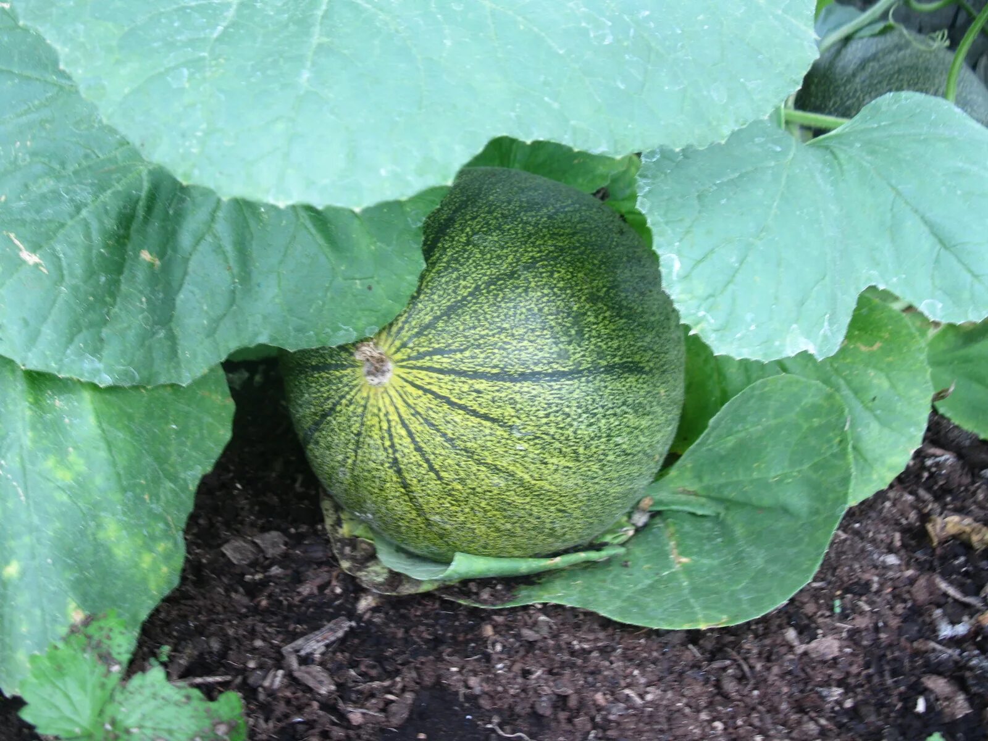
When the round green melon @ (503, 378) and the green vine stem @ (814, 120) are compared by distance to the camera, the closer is the round green melon.
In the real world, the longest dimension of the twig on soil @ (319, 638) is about 4.4 centimeters.
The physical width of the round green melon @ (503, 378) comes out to 21.4 centimeters.
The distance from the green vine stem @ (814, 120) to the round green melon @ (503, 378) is 28.1 centimeters.
